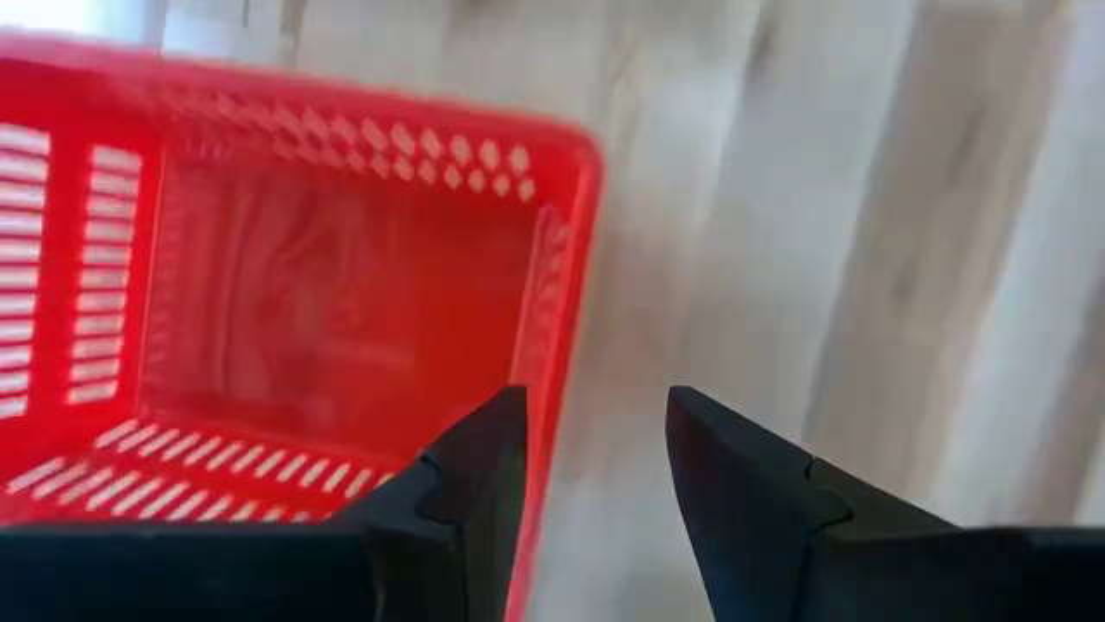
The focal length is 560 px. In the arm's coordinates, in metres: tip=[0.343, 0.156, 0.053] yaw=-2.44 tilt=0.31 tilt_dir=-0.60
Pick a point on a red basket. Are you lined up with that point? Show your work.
Red basket: at (294, 244)
Spot straight below the gripper: (607, 366)
Offset right in the picture ≈ -0.100 m
Offset up in the picture ≈ 0.038 m
Picture right, in the arm's axes = (cos(yaw), sin(yaw)) = (cos(-2.44), sin(-2.44)) = (-0.764, -0.645)
Picture up, in the arm's axes = (-sin(yaw), cos(yaw)) = (0.645, -0.764)
Move = offset right · picture right + offset up · picture up = -0.100 · (-0.764, -0.645) + 0.038 · (0.645, -0.764) = (0.101, 0.035) m
Goal = tip + move = (0.343, 0.156) + (0.101, 0.035) = (0.444, 0.191) m
Length of the move = √(0.101² + 0.035²) = 0.107 m
Lined up (within 0.02 m)? 0.107 ≥ 0.02, so no
